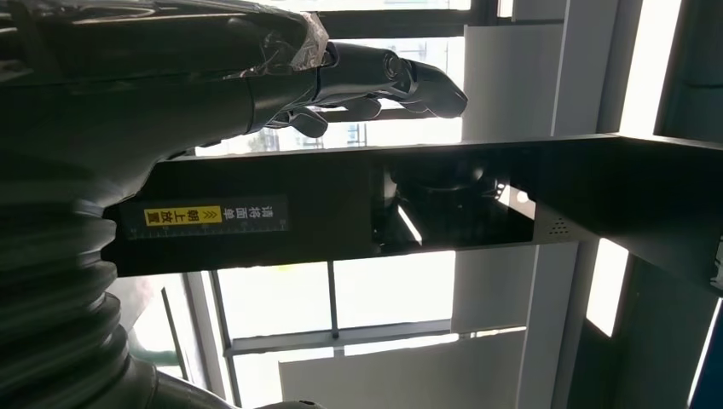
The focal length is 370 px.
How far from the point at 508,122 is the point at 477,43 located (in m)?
0.53

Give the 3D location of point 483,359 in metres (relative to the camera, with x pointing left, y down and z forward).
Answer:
(-0.934, 1.171, 2.815)

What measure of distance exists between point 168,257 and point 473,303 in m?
2.55

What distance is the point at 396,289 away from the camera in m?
2.78

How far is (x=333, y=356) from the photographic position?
2788 mm

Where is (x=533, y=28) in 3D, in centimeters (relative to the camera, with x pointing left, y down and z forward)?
(-105.4, -110.5, 224.7)

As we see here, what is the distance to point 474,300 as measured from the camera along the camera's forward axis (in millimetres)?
2678

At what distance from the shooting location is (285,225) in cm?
45.6

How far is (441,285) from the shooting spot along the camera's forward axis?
9.133 feet

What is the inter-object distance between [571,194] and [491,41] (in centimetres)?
213.0

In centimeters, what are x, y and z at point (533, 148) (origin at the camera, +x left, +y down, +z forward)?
(-21.4, -7.3, 45.8)

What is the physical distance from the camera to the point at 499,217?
1.554ft

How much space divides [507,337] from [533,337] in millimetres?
181

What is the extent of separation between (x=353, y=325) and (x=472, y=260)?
1.04m

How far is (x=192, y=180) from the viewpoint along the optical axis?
1.417ft

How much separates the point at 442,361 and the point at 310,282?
1188 millimetres

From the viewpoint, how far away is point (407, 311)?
2832 millimetres

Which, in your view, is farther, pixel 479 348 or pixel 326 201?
pixel 479 348

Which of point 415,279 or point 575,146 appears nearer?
point 575,146

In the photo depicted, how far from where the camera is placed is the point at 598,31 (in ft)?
7.08

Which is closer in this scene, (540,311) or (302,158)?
(302,158)
